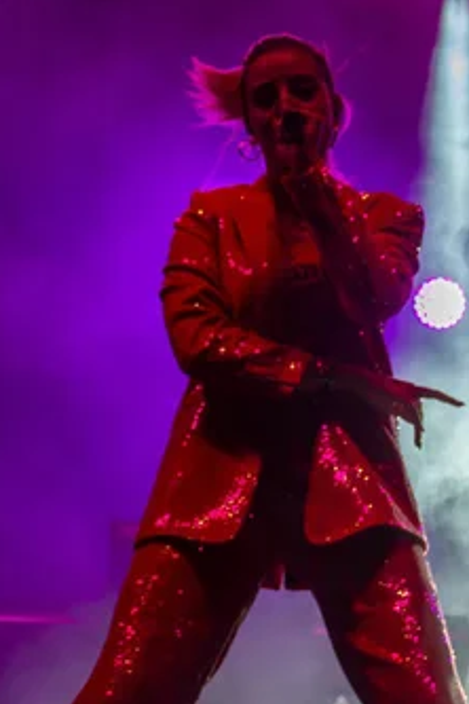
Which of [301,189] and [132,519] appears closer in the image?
[301,189]

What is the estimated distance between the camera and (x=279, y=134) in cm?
310

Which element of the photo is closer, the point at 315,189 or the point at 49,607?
the point at 315,189

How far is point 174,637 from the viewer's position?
2648 millimetres

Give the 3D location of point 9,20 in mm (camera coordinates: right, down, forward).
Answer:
(-1663, -2453, 9256)

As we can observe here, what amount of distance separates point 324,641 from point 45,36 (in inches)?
197

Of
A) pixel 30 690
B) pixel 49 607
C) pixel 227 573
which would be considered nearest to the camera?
pixel 227 573

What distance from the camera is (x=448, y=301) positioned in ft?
31.9

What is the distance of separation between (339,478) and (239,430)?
0.27 meters

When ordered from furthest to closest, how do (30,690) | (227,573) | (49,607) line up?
(49,607), (30,690), (227,573)

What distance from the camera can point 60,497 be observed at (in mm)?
9664

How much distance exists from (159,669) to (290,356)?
712mm

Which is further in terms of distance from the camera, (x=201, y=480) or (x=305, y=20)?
(x=305, y=20)

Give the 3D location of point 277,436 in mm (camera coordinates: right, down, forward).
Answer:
(99, 193, 2854)

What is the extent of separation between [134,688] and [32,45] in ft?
24.7

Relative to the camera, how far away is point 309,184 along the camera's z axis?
278 cm

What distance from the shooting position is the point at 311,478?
2754 mm

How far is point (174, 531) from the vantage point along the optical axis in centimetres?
273

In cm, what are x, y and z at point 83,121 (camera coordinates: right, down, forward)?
(-116, -176, 958)

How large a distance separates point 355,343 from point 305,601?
433 centimetres

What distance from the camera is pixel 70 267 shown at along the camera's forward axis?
31.9ft

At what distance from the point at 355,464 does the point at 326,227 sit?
530 millimetres

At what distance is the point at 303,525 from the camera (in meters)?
2.77
